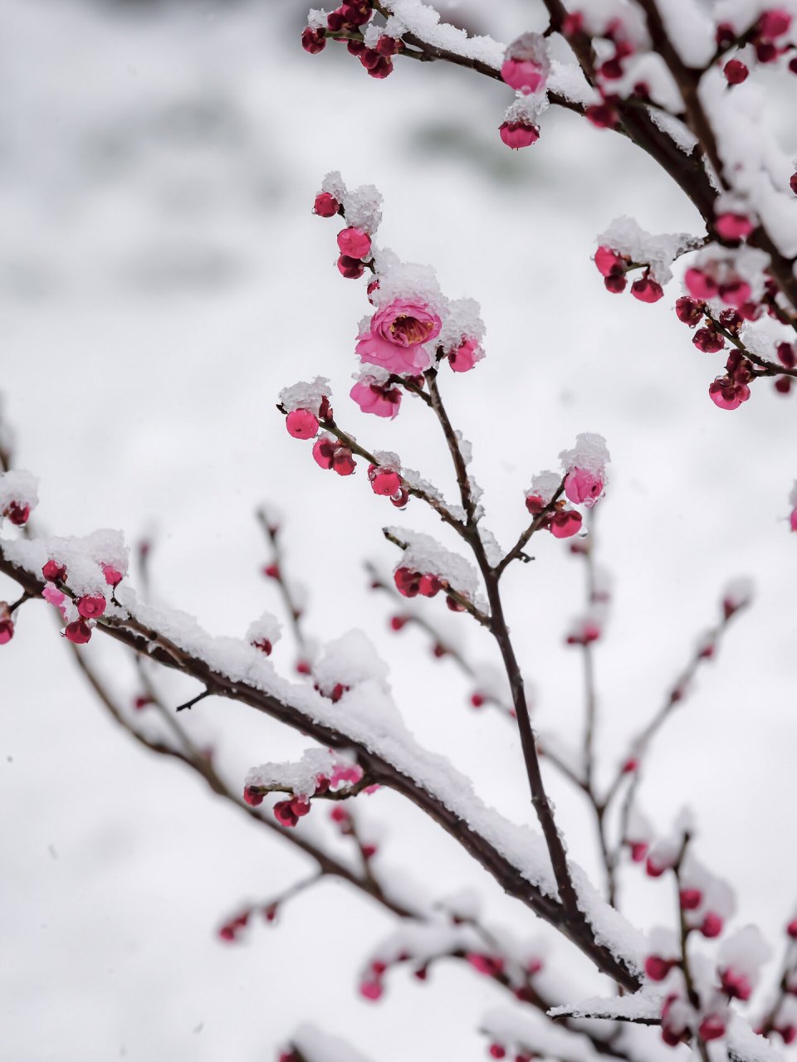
[request] Guess how far the cluster of buds at x=424, y=587 is from the lens. Give it in centimeters. Roughly is fine.
[reply] 29 centimeters.
[request] What's the camera's distance to the spot at pixel x=741, y=149? Give it in centimeters. Roughly is fine.
[reply] 22 centimeters.
[request] How far away from the viewer does the spot at pixel x=673, y=41 sit? Give it in centimeters. Roughly is fine.
[reply] 21 centimeters.
[request] What is the true 3D distance from the cluster of buds at x=424, y=587 to the spot at pixel x=376, y=12? Give it in centimeters. Roughly is fine.
[reply] 18 centimeters.
[request] What's the depth of the open pink flower at x=399, y=337 in this frame? Give it in centimeters. Roughly is fine.
[reply] 26 centimeters.
[request] Work out how far the spot at pixel x=376, y=12 is from the camera's viewpoint. Give it in centimeters. Roughly is fine.
[reply] 30 centimeters.
